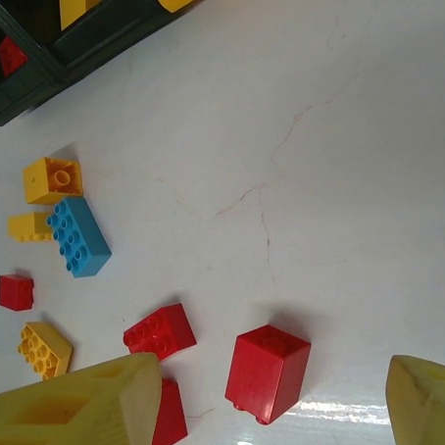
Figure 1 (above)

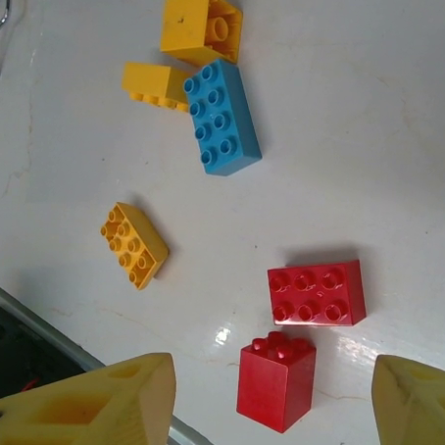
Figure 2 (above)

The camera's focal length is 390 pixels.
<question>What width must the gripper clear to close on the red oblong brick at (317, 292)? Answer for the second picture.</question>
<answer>About 0.031 m.</answer>
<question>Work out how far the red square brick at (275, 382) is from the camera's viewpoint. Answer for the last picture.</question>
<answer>Around 0.202 m.</answer>
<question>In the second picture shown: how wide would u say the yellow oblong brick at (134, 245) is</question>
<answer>About 0.037 m.</answer>
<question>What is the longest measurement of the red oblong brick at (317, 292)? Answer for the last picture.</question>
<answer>0.051 m or so.</answer>
